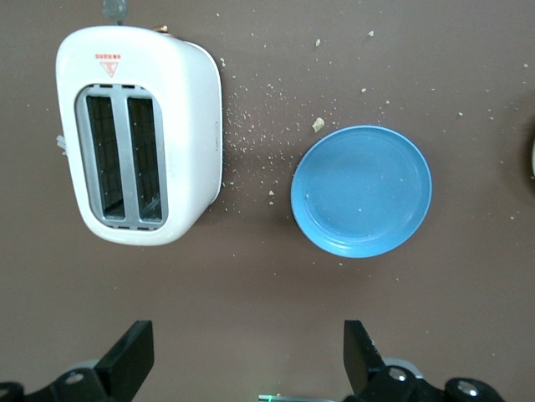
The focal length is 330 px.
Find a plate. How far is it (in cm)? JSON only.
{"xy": [363, 188], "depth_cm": 47.6}
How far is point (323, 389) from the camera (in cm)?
62.3
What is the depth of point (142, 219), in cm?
35.3
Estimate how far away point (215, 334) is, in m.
0.596
